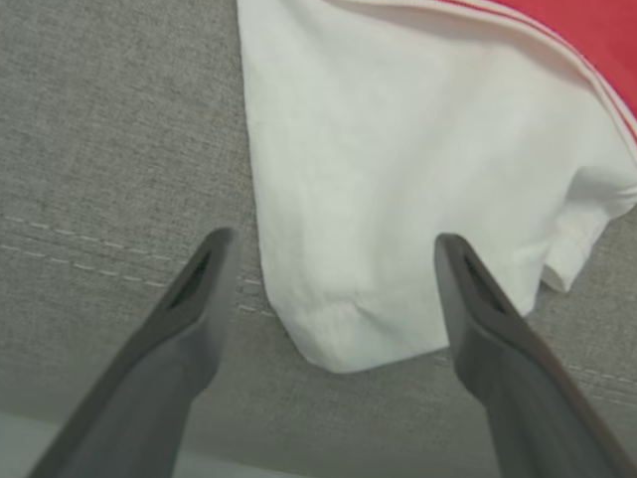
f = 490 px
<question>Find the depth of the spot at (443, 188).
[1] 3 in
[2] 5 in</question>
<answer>[2] 5 in</answer>
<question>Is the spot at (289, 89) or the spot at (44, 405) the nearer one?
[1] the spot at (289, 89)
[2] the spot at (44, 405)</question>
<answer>[1] the spot at (289, 89)</answer>
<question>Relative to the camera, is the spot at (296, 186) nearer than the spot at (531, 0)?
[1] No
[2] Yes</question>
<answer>[2] Yes</answer>
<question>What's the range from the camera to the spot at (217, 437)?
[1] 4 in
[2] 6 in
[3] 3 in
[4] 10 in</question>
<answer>[2] 6 in</answer>
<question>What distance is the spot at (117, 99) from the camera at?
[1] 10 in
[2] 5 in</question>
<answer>[2] 5 in</answer>
